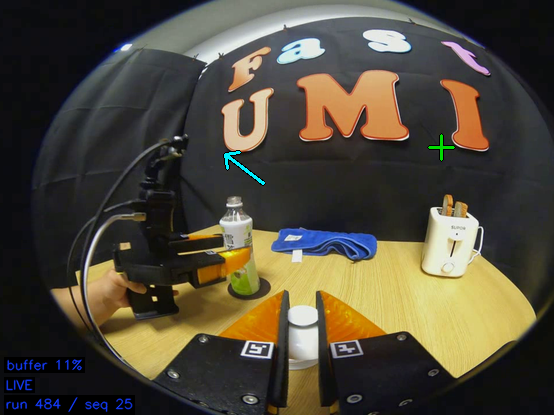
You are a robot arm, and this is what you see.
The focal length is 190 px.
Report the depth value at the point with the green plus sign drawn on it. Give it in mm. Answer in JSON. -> {"result_mm": 338}
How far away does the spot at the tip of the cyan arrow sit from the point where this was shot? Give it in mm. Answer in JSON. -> {"result_mm": 791}
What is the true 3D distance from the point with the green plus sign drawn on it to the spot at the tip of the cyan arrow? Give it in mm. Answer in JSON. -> {"result_mm": 841}
